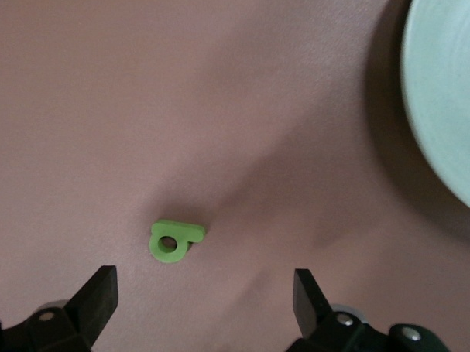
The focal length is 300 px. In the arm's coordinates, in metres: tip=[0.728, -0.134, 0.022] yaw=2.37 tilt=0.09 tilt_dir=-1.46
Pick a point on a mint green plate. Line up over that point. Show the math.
Mint green plate: pixel (436, 39)
Going straight down, the gripper lands at: (212, 264)
Error right in the picture ≈ 0.133 m
Error up in the picture ≈ 0.135 m
Picture right, in the arm's axes = (cos(yaw), sin(yaw)) = (cos(2.37), sin(2.37)) = (-0.717, 0.697)
Picture up, in the arm's axes = (-sin(yaw), cos(yaw)) = (-0.697, -0.717)
Move = error right * picture right + error up * picture up = 0.133 * (-0.717, 0.697) + 0.135 * (-0.697, -0.717) = (-0.189, -0.004) m
Target = tip + move = (0.728, -0.134) + (-0.189, -0.004) = (0.539, -0.138) m
Length of the move = sqrt((-0.189)^2 + (-0.004)^2) = 0.189 m
Lined up already (within 0.02 m)? 0.189 >= 0.02, so no
